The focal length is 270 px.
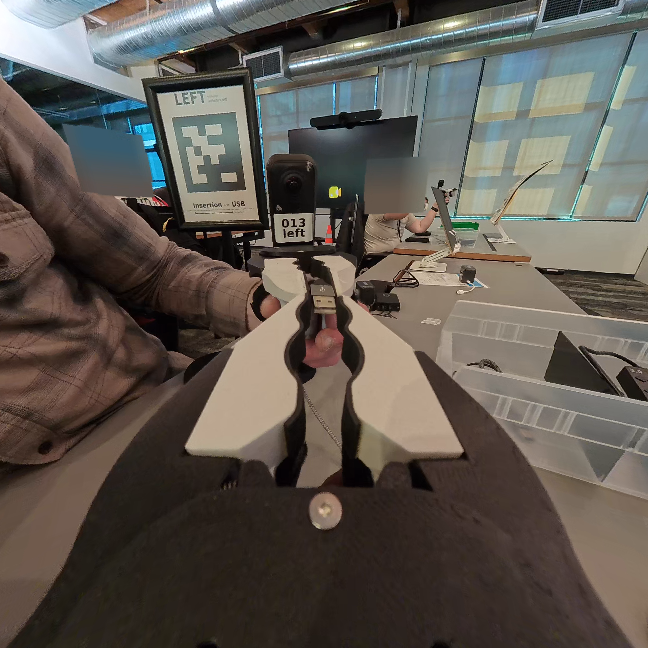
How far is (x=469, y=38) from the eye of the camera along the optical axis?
3198 mm

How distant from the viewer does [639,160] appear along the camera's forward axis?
346.7 cm

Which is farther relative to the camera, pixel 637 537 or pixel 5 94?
pixel 5 94

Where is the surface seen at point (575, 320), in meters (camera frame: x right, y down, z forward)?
(0.343, -0.004, 0.370)

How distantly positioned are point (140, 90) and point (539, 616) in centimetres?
616.6

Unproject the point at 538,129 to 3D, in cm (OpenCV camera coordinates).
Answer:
(293.6, -265.9, 371.6)

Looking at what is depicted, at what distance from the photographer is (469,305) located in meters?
0.416

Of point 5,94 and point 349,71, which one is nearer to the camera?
point 5,94

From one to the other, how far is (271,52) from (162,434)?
17.737ft

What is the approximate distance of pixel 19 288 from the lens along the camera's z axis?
0.852ft

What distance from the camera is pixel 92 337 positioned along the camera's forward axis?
1.055 ft

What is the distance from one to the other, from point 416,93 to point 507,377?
5325 mm

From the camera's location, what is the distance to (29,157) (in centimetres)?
27.7

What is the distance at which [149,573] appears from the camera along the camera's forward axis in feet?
0.138

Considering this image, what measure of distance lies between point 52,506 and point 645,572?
45.9 centimetres

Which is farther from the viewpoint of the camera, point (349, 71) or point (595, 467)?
point (349, 71)

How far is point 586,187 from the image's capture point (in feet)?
12.256

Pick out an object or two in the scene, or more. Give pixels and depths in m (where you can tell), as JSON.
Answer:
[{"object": "clear bin", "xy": [525, 396]}, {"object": "black hub", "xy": [631, 382], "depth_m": 0.329}, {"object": "framed marker sign", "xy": [207, 151], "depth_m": 0.622}]
